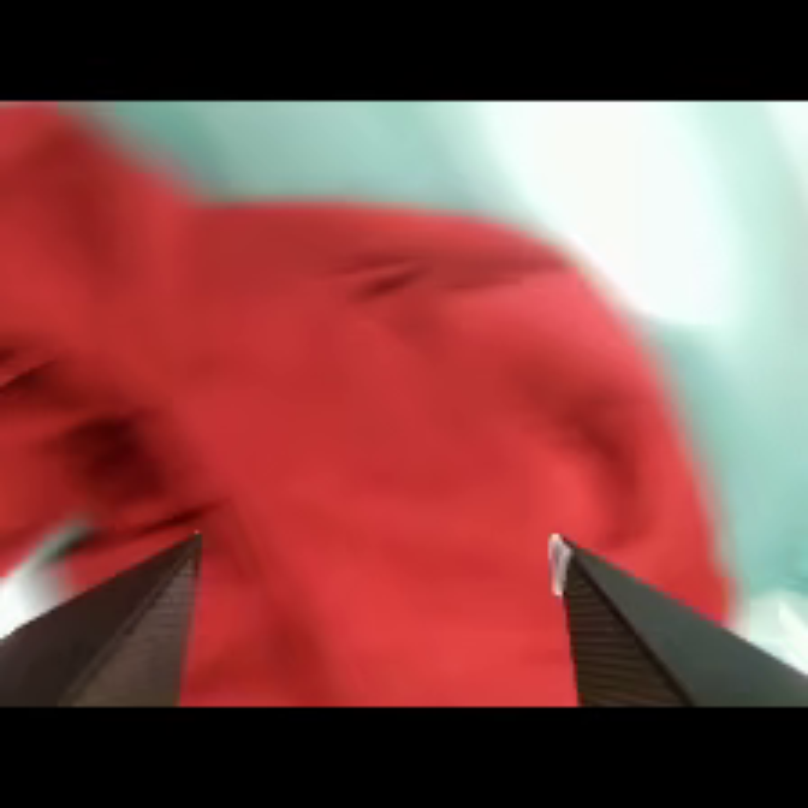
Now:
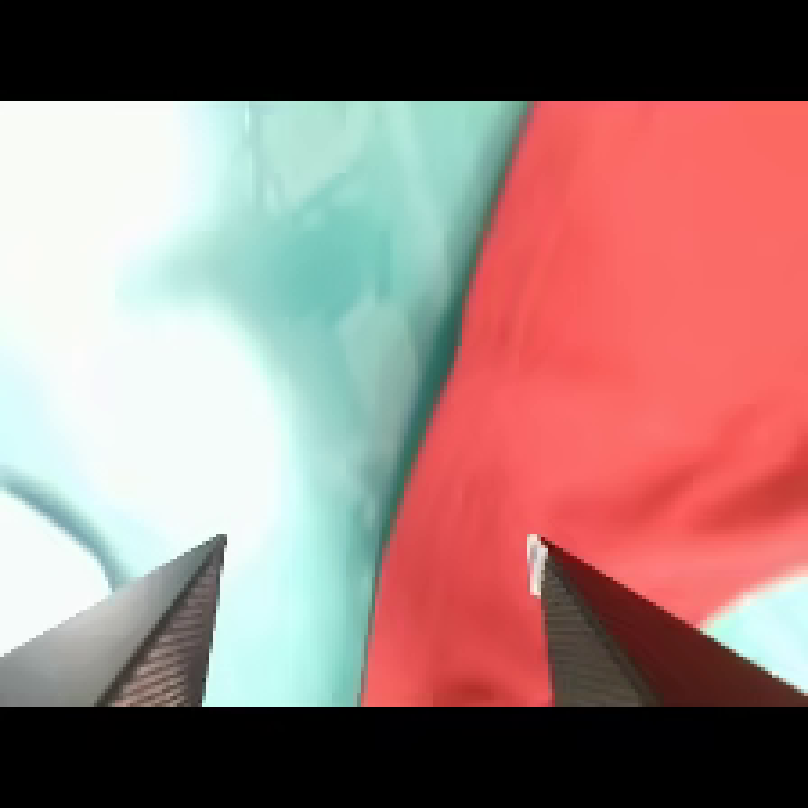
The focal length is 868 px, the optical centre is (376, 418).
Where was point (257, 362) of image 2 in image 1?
out of view
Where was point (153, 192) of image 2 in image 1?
out of view
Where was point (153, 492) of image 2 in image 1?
out of view
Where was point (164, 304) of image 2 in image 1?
out of view
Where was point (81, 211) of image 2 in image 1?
out of view
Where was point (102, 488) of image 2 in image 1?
out of view
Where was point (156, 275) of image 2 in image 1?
out of view
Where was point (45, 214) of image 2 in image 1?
out of view
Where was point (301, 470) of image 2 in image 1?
out of view
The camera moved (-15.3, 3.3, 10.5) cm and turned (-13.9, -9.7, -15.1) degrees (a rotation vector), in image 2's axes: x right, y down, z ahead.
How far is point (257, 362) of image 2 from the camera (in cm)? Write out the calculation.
In image 1: out of view, so can't triangulate
Depth ≈ 25.8 cm
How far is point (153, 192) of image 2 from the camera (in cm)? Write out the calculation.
In image 1: out of view, so can't triangulate
Depth ≈ 23.6 cm
